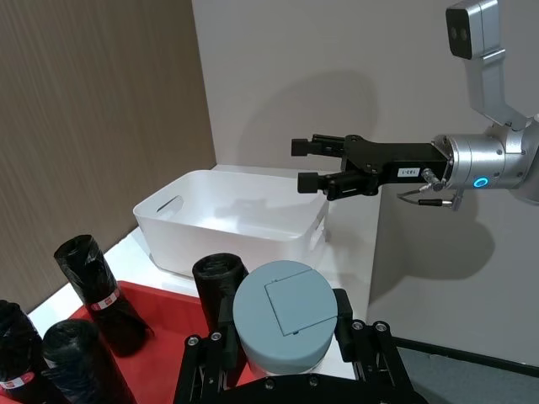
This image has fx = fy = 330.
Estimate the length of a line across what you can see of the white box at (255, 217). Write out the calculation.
Real size ≈ 30.9 cm
Endpoints: (140, 227), (326, 212)
Size in the image = √((326 − 140)² + (227 − 212)²) = 187 px
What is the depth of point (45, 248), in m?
0.528
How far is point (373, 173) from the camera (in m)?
0.295
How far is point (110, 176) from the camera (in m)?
0.641
